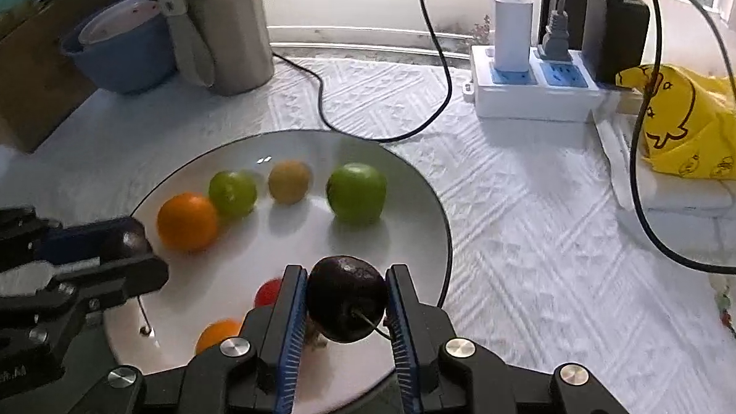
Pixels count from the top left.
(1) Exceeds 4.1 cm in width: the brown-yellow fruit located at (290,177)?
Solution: No.
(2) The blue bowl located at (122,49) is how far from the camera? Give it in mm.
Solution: 308 mm.
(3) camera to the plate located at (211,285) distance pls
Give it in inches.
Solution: 7.5 in.
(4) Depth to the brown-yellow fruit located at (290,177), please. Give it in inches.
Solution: 8.5 in.
